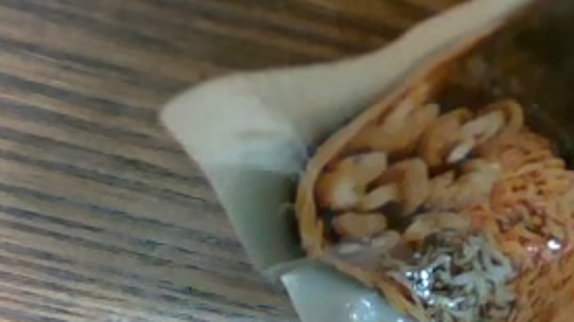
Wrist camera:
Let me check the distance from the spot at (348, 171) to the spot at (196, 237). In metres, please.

0.023 m

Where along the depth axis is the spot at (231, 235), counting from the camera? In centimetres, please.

8.5 cm

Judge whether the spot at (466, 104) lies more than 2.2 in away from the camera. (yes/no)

yes

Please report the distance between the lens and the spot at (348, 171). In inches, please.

2.9 in

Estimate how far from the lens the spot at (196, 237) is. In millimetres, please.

86 mm

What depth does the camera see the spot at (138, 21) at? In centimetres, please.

7.7 cm

